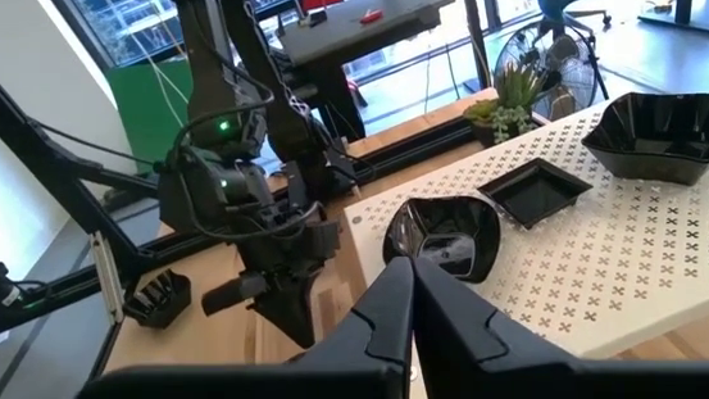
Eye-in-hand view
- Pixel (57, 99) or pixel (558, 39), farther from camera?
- Pixel (57, 99)
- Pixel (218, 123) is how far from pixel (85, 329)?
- Approximately 255.0 cm
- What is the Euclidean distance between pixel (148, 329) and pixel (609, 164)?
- Approximately 63.2 cm
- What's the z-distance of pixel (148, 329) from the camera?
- Approximately 62.6 cm
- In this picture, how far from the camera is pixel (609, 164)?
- Approximately 30.7 cm
